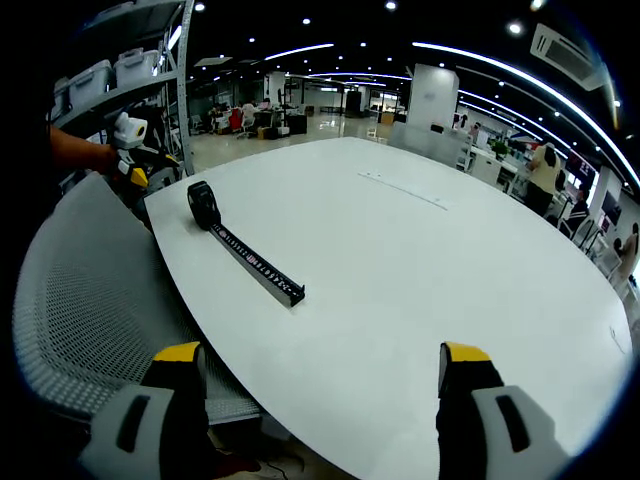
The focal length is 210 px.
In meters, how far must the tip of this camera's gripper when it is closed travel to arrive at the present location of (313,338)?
0.11

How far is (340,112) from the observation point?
17.415 feet

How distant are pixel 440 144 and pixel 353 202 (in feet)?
3.17

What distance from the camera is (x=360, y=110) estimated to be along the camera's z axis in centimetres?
553.7

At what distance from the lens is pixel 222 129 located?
451.0 cm

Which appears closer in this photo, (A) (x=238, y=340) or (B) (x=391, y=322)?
(A) (x=238, y=340)

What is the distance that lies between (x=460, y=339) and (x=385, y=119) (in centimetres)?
672.5

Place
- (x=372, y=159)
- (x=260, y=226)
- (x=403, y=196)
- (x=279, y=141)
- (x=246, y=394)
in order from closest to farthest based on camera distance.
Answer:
(x=246, y=394), (x=260, y=226), (x=403, y=196), (x=372, y=159), (x=279, y=141)

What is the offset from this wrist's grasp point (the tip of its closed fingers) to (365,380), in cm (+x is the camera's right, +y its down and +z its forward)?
(4.0, 7.9, 6.4)

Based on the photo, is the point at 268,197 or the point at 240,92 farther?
the point at 240,92

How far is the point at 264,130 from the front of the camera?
4053 mm

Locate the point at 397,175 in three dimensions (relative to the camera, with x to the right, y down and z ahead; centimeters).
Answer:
(25.8, -25.3, 67.8)

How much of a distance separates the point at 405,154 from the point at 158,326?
3.881 feet

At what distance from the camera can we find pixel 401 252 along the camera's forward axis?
1.167ft

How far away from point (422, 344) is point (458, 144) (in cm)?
122.9

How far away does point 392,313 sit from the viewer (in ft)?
0.85

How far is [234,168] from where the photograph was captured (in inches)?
26.20

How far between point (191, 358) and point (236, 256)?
25.7cm

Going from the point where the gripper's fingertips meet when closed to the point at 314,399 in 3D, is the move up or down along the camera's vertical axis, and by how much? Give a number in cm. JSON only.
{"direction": "down", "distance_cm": 9.0}

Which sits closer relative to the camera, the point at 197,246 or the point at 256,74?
the point at 197,246

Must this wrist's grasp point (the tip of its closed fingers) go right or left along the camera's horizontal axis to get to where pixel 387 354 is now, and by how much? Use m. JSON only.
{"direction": "right", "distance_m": 0.069}

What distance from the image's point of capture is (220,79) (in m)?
4.43

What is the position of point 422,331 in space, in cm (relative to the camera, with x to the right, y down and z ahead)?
(12.7, 10.7, 23.5)

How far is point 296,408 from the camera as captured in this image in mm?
163

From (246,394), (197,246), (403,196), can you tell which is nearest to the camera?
(246,394)

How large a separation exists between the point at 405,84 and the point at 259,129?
15.179ft

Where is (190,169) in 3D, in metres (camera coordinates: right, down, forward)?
(-0.774, -0.456, 0.994)
